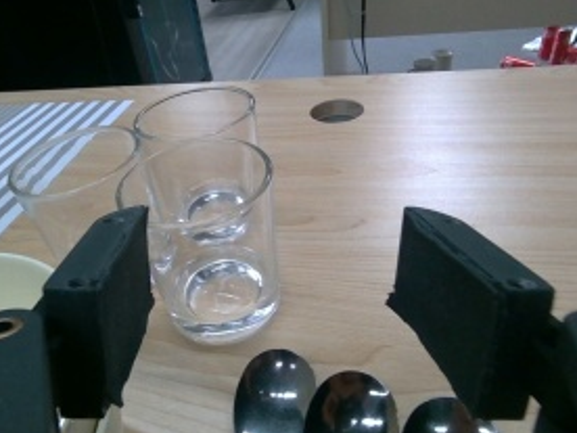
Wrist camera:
Question: Less than 3 inches between the lens and the point at (x=335, y=423)?
Answer: no

Question: How far is the point at (x=128, y=61) from me, looking through this camera in inches? Just the number.
Answer: 57.2

Question: How far away does the point at (x=258, y=367) sit from the point where this was shot in inches? Just the number.
Answer: 7.9

